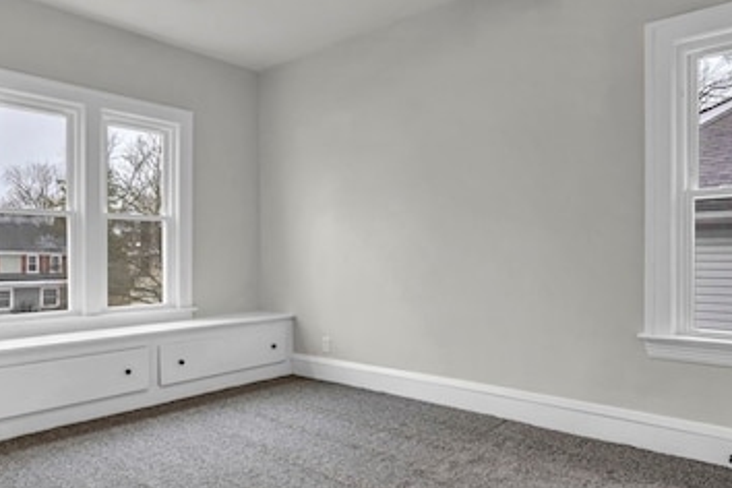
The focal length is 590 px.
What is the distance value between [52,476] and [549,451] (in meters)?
2.42

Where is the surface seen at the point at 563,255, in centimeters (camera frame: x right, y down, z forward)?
(110, 7, 342)

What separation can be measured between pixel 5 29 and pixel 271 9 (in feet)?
5.49

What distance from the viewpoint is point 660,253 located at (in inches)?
121

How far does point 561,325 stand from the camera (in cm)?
342

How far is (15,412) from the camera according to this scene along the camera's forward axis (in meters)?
3.09

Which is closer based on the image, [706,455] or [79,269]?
[706,455]

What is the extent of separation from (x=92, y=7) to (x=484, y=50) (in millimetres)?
2565

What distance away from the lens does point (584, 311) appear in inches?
131

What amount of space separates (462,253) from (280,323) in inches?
66.1

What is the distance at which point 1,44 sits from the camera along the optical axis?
11.5ft

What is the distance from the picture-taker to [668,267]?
121 inches

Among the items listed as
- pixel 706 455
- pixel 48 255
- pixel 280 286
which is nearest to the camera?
pixel 706 455

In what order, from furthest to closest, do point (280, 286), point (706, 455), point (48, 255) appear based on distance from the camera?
point (280, 286) → point (48, 255) → point (706, 455)

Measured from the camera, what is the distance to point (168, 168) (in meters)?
4.57

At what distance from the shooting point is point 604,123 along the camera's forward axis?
327 cm

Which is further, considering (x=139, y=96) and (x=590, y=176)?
(x=139, y=96)

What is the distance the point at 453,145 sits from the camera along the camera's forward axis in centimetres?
391

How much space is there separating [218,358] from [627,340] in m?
2.69

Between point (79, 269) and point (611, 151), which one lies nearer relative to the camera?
point (611, 151)

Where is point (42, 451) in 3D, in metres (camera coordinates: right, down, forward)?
(-1.68, 1.08, 2.89)

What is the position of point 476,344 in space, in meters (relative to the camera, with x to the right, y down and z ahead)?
(0.69, 0.64, 3.78)

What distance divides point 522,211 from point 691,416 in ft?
4.50
